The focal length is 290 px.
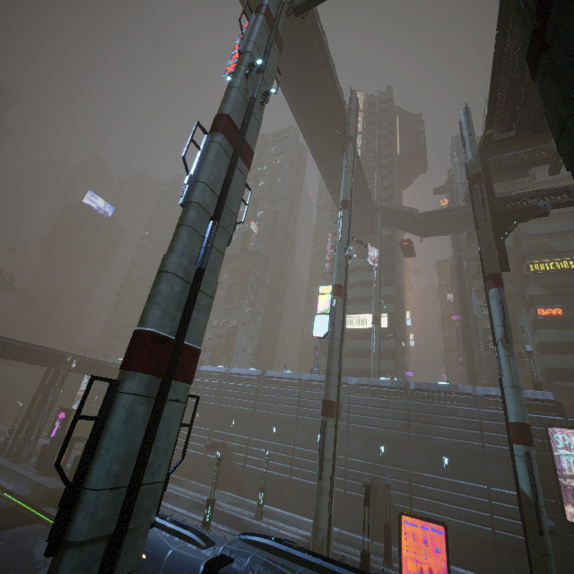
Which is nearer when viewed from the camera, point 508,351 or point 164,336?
point 164,336

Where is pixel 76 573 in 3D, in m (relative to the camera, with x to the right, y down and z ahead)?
(-4.31, 5.87, 5.88)

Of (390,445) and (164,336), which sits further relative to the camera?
(390,445)

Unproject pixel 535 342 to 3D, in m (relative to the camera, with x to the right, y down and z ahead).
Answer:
(30.95, 6.86, 35.69)

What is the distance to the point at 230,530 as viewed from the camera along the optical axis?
74.8 ft

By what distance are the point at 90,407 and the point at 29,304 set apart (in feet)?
133

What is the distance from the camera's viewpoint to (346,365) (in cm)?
4497

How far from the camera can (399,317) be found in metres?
50.0

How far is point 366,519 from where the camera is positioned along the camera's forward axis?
26.5 meters

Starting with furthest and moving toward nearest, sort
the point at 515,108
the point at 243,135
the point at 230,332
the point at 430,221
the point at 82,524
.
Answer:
the point at 230,332
the point at 430,221
the point at 515,108
the point at 243,135
the point at 82,524

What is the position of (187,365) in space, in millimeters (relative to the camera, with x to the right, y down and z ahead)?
(-3016, 2388, 8734)

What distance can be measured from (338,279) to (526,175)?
25682 mm

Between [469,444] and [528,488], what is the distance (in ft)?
42.2

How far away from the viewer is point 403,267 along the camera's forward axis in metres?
62.2

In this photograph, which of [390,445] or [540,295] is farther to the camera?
[540,295]

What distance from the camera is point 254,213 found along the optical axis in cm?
7531

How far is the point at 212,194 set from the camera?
1030 cm

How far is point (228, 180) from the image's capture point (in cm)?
1103

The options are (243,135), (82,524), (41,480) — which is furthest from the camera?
(41,480)

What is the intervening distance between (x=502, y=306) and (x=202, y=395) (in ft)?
121

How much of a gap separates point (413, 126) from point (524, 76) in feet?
186

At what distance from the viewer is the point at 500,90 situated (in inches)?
726

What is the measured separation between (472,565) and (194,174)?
110 ft
